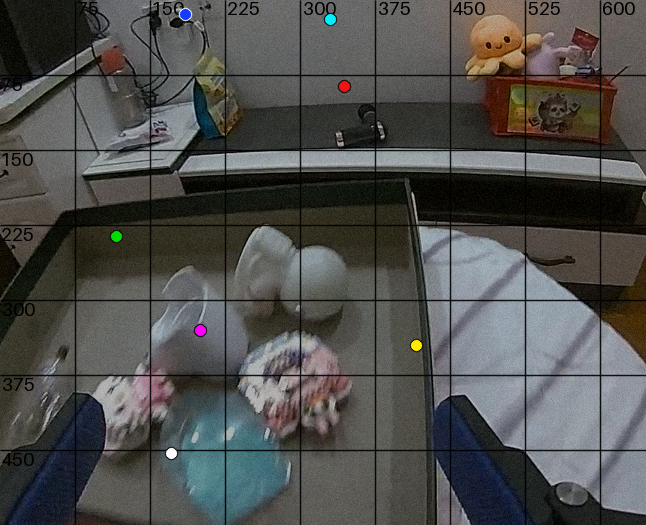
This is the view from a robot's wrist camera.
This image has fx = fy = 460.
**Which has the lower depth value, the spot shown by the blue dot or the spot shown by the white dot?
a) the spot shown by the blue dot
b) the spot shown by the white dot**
b)

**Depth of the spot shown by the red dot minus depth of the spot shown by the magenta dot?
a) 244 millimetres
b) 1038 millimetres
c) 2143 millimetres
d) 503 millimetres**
b)

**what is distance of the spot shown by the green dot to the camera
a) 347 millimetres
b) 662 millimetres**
a)

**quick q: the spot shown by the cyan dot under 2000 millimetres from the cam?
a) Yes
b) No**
a)

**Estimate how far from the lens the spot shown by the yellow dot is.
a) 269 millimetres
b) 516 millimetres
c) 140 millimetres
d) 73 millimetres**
a)

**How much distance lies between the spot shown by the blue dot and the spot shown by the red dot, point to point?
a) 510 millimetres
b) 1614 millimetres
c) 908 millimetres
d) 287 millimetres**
a)

